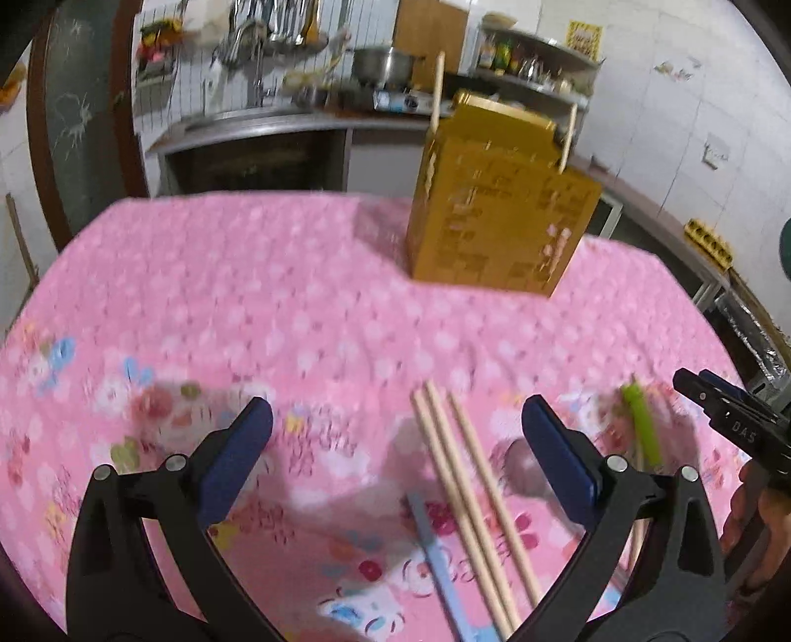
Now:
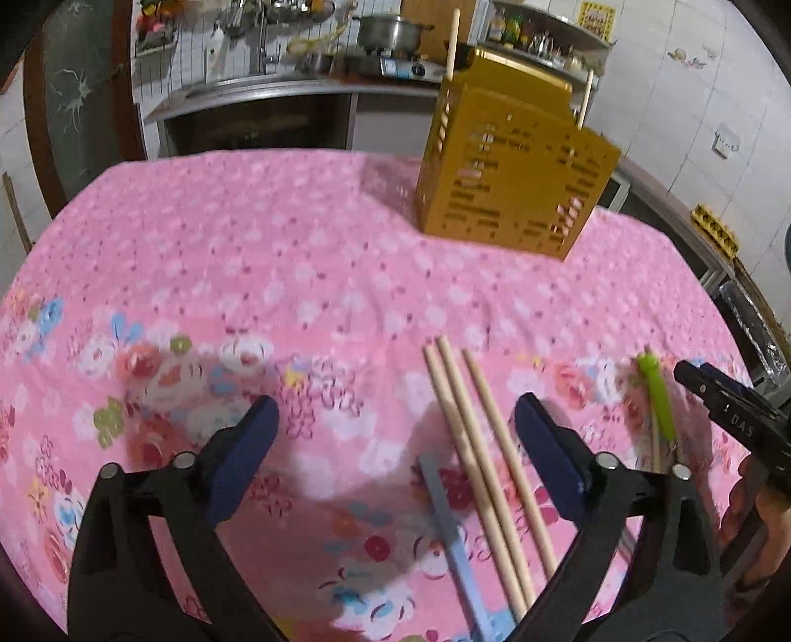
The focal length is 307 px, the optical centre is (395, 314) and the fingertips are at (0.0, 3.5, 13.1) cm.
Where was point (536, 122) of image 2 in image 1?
[517, 168]
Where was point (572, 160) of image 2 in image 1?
[554, 202]
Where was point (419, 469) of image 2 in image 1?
[407, 503]
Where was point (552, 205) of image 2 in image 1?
[536, 246]
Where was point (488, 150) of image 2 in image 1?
[472, 198]
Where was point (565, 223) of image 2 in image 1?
[549, 262]
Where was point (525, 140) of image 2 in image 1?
[507, 186]
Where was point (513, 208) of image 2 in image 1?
[499, 251]
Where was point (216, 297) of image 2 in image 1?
[221, 345]
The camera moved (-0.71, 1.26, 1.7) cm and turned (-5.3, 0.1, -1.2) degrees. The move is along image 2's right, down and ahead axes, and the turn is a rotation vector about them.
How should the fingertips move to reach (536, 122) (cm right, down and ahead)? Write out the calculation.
In image 1: (517, 168)
Lens distortion: too large to triangulate
Depth by eye ≈ 16.9 cm
Right of the camera ≈ 10.1 cm
Down from the camera ≈ -13.7 cm
Offset = (right, down, depth) - fingertips = (10.1, -13.7, 16.9) - (0.0, 3.5, 13.1) = (10.1, -17.2, 3.8) cm
Is that point where the fingertips would close? no
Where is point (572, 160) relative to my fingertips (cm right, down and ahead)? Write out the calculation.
In image 1: (554, 202)
Lens distortion: too large to triangulate
Depth by eye ≈ 19.1 cm
Right of the camera ≈ 14.1 cm
Down from the camera ≈ -12.3 cm
Offset = (right, down, depth) - fingertips = (14.1, -12.3, 19.1) - (0.0, 3.5, 13.1) = (14.1, -15.8, 6.0) cm
Is that point where the fingertips would close? no
